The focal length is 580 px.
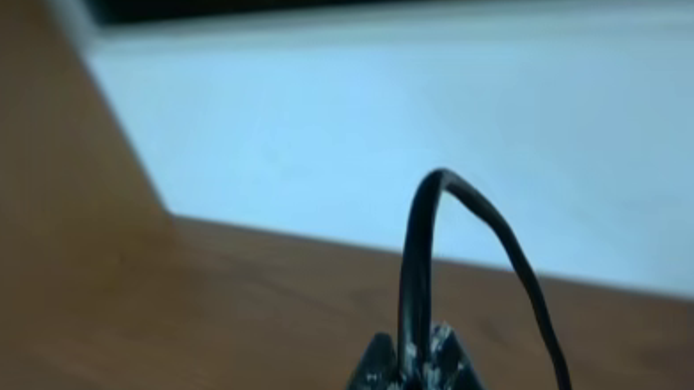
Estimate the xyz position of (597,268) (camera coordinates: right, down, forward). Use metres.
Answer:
(0.324, 0.095, 0.721)

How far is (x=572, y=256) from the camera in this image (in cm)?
73.1

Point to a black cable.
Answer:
(412, 268)

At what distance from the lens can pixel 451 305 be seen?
0.789 m

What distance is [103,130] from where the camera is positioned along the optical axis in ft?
3.490

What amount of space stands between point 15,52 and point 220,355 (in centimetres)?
56.8

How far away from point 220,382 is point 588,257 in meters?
0.514

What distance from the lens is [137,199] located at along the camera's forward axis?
1142mm

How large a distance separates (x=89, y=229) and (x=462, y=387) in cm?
110.1

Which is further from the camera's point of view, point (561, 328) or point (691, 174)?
point (561, 328)

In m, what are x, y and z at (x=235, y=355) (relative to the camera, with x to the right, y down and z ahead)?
(-0.154, 0.224, 0.830)

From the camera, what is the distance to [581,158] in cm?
64.3

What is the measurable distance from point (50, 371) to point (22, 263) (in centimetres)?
18.8

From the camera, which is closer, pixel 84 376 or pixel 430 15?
pixel 430 15

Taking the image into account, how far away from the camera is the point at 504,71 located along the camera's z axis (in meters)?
0.630

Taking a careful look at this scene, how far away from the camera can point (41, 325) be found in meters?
1.015

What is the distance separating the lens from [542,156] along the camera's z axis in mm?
668

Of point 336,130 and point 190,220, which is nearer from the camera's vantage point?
point 336,130
